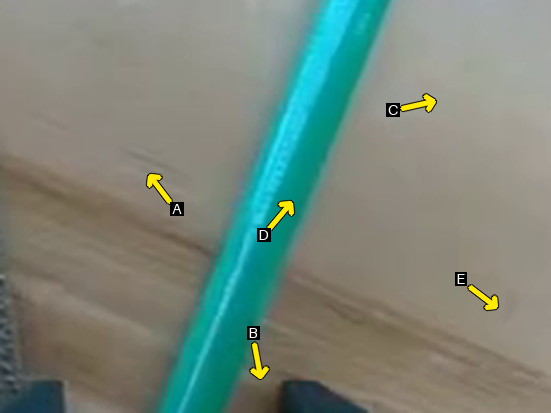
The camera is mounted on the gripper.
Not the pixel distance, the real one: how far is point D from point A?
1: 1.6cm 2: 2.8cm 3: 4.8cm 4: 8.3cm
1
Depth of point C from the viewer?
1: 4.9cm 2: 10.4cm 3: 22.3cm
2
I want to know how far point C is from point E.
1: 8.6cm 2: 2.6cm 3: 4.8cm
2
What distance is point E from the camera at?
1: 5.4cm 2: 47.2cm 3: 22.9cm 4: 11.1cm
4
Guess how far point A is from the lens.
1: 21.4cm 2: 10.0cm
2
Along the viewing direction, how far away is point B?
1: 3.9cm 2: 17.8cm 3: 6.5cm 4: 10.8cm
4
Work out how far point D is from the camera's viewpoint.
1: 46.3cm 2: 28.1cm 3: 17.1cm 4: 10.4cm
4
